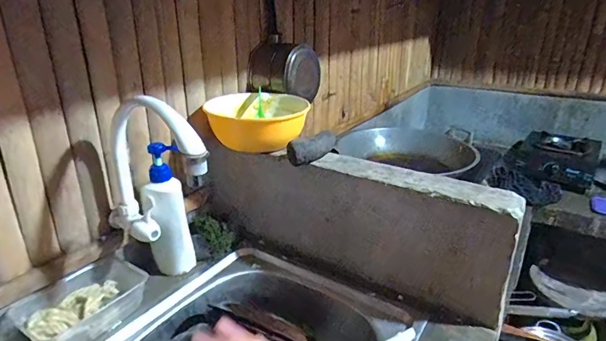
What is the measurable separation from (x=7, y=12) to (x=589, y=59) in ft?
6.199

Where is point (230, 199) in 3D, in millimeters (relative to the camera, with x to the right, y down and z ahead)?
(-155, 62, 863)

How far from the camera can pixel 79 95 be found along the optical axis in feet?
2.019

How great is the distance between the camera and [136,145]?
714mm

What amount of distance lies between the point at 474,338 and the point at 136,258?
58.1cm

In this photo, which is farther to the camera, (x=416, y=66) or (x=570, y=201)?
(x=416, y=66)

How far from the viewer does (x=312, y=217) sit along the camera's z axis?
2.537 feet

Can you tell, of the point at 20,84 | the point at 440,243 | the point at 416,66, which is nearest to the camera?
the point at 20,84

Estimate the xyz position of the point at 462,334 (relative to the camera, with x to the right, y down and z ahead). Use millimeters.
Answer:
(243, 251, 612)

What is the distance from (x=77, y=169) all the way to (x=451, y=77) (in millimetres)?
1983

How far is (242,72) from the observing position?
0.911 metres

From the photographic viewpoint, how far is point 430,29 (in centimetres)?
189.3

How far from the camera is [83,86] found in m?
0.620

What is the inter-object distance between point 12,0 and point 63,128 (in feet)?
0.586

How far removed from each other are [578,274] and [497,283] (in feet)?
3.999

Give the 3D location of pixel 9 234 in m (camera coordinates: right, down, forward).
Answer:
(-0.419, 0.091, 0.573)

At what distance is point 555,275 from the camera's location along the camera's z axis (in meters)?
1.586

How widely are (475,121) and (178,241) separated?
5.839 ft

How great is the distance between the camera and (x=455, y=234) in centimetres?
62.8

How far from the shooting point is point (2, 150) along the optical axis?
1.795 ft

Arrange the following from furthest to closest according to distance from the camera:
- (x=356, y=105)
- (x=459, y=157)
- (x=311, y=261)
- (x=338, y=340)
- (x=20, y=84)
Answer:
(x=356, y=105) → (x=459, y=157) → (x=311, y=261) → (x=338, y=340) → (x=20, y=84)

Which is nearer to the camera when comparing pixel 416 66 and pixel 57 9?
pixel 57 9

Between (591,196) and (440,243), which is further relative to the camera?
(591,196)
